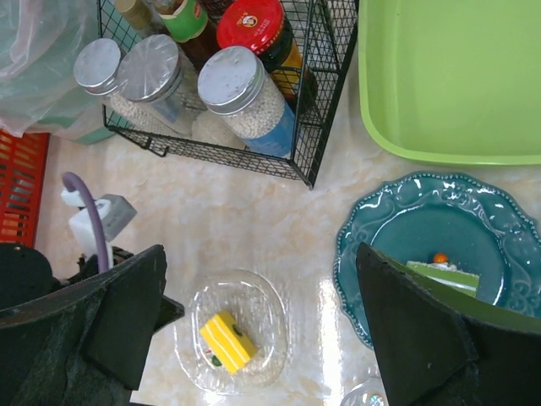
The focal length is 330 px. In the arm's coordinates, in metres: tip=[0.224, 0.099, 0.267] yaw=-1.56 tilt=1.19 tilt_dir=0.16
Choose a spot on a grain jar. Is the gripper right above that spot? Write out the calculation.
Grain jar: at (156, 75)
Going straight down, the gripper lands at: (340, 282)
Offset right in the picture ≈ -0.124 m
Offset up in the picture ≈ 0.169 m
Picture right, in the arm's axes = (cos(yaw), sin(yaw)) = (cos(-1.56), sin(-1.56)) = (0.011, -1.000)
Picture up, in the arm's axes = (-sin(yaw), cos(yaw)) = (1.000, 0.011)
Move = offset right × picture right + offset up × picture up = -0.124 × (0.011, -1.000) + 0.169 × (1.000, 0.011) = (0.168, 0.126) m
Goal = tip + move = (0.224, 0.099) + (0.168, 0.126) = (0.392, 0.225) m
Distance to move = √(0.168² + 0.126²) = 0.210 m
Lined up (within 0.02 m)? 0.210 ≥ 0.02, so no
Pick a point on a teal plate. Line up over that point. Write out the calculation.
Teal plate: at (419, 216)
Going straight down, the gripper lands at: (340, 282)
Offset right in the picture ≈ 0.089 m
Offset up in the picture ≈ 0.069 m
Picture right, in the arm's axes = (cos(yaw), sin(yaw)) = (cos(-1.56), sin(-1.56)) = (0.011, -1.000)
Picture up, in the arm's axes = (-sin(yaw), cos(yaw)) = (1.000, 0.011)
Move = offset right × picture right + offset up × picture up = 0.089 × (0.011, -1.000) + 0.069 × (1.000, 0.011) = (0.070, -0.088) m
Goal = tip + move = (0.224, 0.099) + (0.070, -0.088) = (0.294, 0.011) m
Distance to move = √(0.070² + (-0.088)²) = 0.112 m
Already lined up (within 0.02 m)? 0.112 ≥ 0.02, so no
